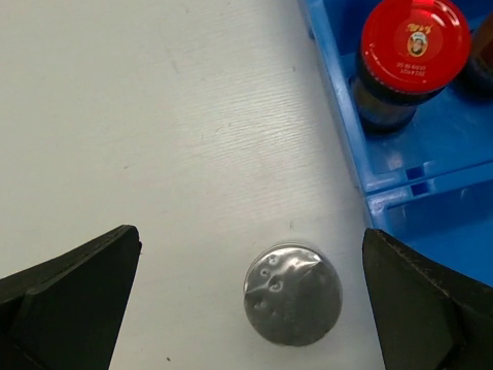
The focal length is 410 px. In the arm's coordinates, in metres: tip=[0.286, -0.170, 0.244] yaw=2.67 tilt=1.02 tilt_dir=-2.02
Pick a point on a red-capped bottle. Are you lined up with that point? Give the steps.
Red-capped bottle: at (416, 35)
Spot straight below the gripper: (269, 241)
Gap right in the picture ~ 0.095 m
Gap up in the picture ~ 0.124 m
Picture right, in the arm's axes = (cos(yaw), sin(yaw)) = (cos(2.67), sin(2.67)) = (-0.891, 0.454)
Picture up, in the arm's axes = (-sin(yaw), cos(yaw)) = (-0.454, -0.891)
Move = gap right * picture right + gap up * picture up = 0.095 * (-0.891, 0.454) + 0.124 * (-0.454, -0.891) = (-0.141, -0.067) m
New position = tip + move = (0.286, -0.170) + (-0.141, -0.067) = (0.145, -0.237) m
Length of the move = sqrt((-0.141)**2 + (-0.067)**2) = 0.156 m
Lined up (within 0.02 m)? 0.156 >= 0.02, so no
